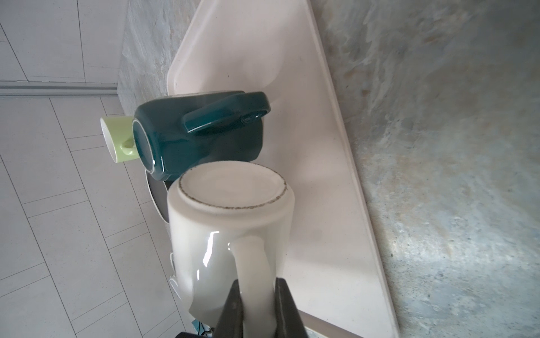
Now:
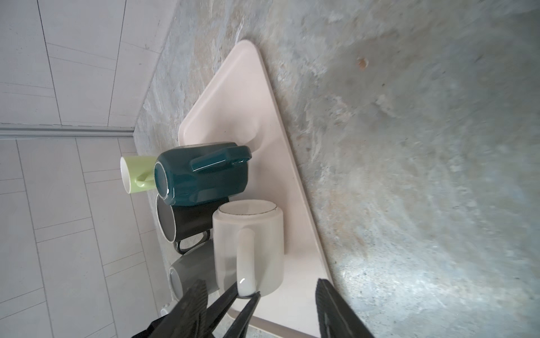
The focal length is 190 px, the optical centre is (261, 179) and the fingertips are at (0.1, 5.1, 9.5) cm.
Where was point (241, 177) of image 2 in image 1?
[255, 141]
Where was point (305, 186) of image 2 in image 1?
[354, 150]
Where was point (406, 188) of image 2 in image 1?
out of view
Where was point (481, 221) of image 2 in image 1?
out of view
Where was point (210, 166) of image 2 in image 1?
[212, 124]
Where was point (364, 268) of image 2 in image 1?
[441, 267]
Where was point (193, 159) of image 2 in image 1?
[186, 115]
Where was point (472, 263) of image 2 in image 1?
out of view
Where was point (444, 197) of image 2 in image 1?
out of view
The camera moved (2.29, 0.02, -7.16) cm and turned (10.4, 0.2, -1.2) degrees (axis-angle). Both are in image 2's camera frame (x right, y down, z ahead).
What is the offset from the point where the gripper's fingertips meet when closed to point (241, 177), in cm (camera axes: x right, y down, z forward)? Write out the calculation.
Match in image 1: (255, 141)
Lens distortion: small
Corrected for the turn = (255, 141) rotated by (-10.4, -0.2, 1.2) degrees = (255, 176)
Disparity in x = 255 − 241 = 14 px
Pixels from centre = 255 − 261 = -6 px
Depth = (focal length × move right − pixels from centre × move ahead) / disparity = (190 × 2.29 − (-6) × (-7.16)) / 14 = (435.1 − 42.96) / 14 = 392.14 / 14 = 28.0 cm
Right of the camera = (x − centre x) × depth / focal length = (241 − 261) × 28.0 / 190 = -2.9 cm
Down from the camera = (y − centre y) × depth / focal length = (177 − 179) × 28.0 / 190 = -0.3 cm
From the fingertips = (right, down, depth) − fingertips = (-2.9, -0.3, 28.0) − (0.1, 5.1, 9.5) = (-3.0, -5.4, 18.5) cm
Would closing now pinch that exact spot? no
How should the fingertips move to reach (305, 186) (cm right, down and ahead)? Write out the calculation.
Match in image 1: (354, 150)
Lens distortion: small
Corrected for the turn = (354, 150) rotated by (-10.4, -0.2, 1.2) degrees = (352, 187)
Disparity in x = 352 − 305 = 47 px
Pixels from centre = 352 − 261 = 91 px
Depth = (focal length × move right − pixels from centre × move ahead) / disparity = (190 × 2.29 − 91 × (-7.16)) / 47 = (435.1 − (-651.56)) / 47 = 1086.66 / 47 = 23.1 cm
Right of the camera = (x − centre x) × depth / focal length = (305 − 261) × 23.1 / 190 = 5.3 cm
Down from the camera = (y − centre y) × depth / focal length = (186 − 179) × 23.1 / 190 = 0.9 cm
From the fingertips = (right, down, depth) − fingertips = (5.3, 0.9, 23.1) − (0.1, 5.1, 9.5) = (5.2, -4.2, 13.6) cm
Would closing now pinch that exact spot? no
